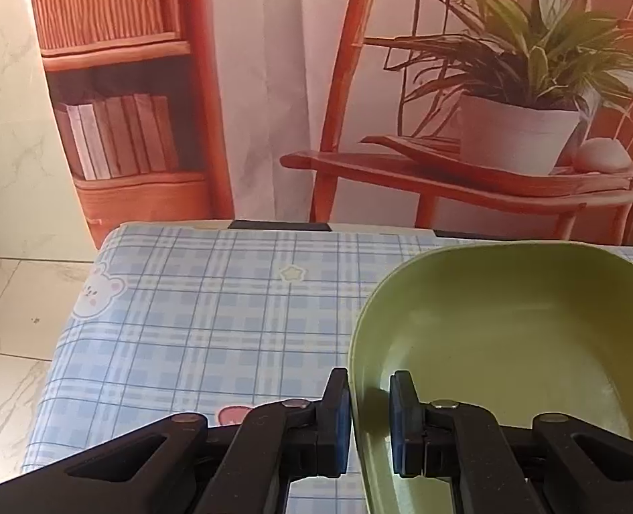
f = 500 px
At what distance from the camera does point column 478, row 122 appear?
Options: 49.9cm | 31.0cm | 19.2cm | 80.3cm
49.9cm
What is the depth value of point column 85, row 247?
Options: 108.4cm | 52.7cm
108.4cm
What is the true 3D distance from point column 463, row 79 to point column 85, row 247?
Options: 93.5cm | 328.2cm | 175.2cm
93.5cm
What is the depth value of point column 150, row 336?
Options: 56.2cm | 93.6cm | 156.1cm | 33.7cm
33.7cm
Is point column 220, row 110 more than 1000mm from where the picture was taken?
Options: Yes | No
No
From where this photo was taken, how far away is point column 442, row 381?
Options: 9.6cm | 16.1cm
16.1cm
